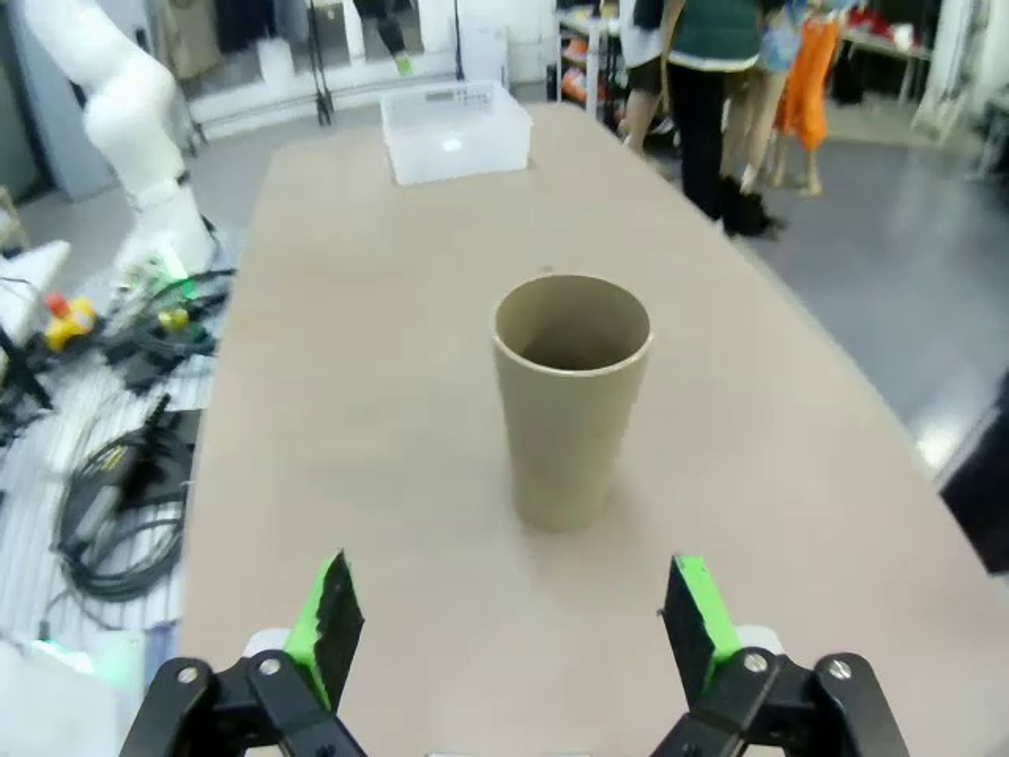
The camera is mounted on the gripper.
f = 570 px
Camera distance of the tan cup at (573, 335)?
34.6 cm
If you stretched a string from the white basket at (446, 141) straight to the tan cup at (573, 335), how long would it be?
51.1 cm
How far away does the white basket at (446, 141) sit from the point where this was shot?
72.8 cm
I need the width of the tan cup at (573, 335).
6.9 cm
